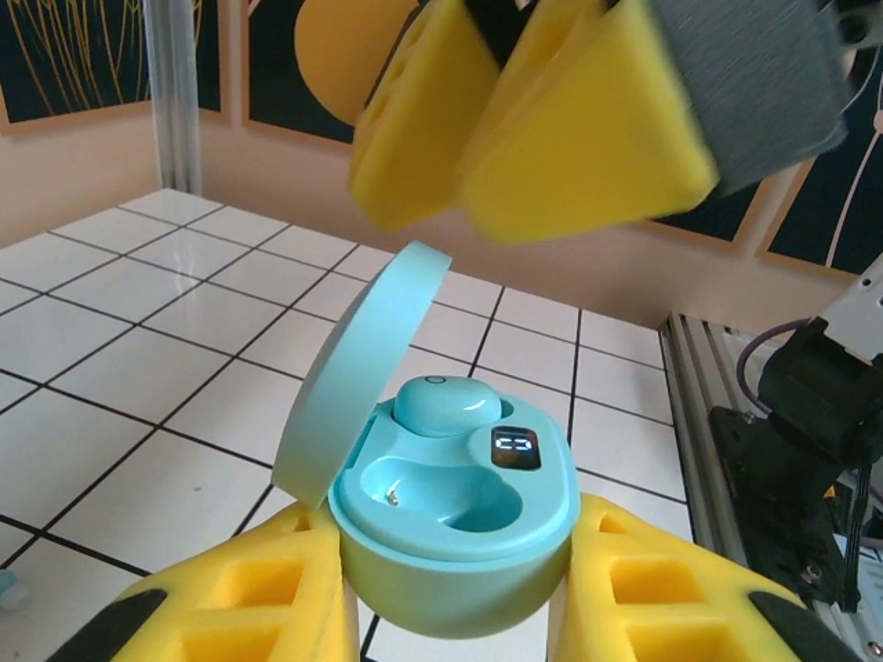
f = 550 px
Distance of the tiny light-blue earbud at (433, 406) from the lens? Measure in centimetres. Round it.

10 centimetres

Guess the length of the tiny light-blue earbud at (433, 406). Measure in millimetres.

20 millimetres

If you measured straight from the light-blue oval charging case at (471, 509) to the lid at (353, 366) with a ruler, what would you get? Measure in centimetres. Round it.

3 centimetres

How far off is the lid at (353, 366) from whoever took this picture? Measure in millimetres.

74 millimetres

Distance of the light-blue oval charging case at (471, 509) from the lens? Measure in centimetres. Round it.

9 centimetres

